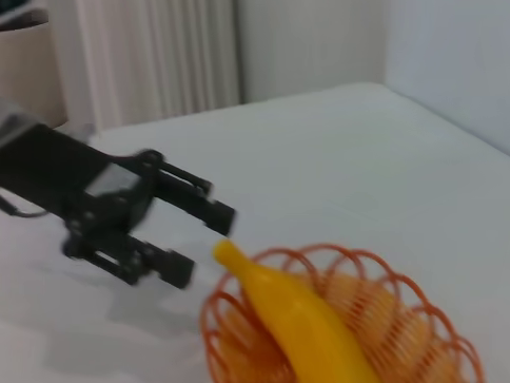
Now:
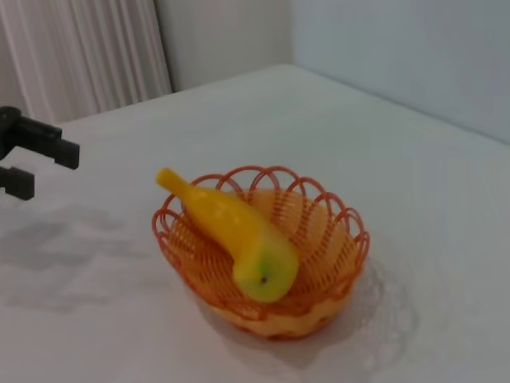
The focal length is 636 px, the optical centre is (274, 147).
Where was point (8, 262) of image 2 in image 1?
[29, 316]
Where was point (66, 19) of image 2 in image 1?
out of view
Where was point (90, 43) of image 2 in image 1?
[162, 21]
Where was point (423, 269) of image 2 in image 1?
out of view
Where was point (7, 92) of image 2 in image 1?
[76, 61]
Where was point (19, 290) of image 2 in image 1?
[34, 363]
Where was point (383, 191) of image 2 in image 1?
[492, 285]
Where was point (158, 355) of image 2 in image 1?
out of view
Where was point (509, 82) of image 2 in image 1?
out of view
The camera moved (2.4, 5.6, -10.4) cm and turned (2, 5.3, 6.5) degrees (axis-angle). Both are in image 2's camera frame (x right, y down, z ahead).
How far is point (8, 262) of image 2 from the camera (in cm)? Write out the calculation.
Match in image 1: (29, 316)
Lens distortion: small
Without the rotation = (29, 316) rotated by (-2, -5.3, -6.5) degrees = (-21, 379)
Shift in y = 379 − 262 = 117 px
Pixels from centre = 379 − 147 = 232 px
Depth = (focal length × move down − pixels from centre × move ahead) ÷ shift = (636 × 5.6 − 232 × (-10.4)) ÷ 117 = (3561.6 − (-2412.8)) ÷ 117 = 5974.4 ÷ 117 = 51.1 cm
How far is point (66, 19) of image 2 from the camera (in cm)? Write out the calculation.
Match in image 1: out of view, so can't triangulate
Depth ≈ 171.8 cm
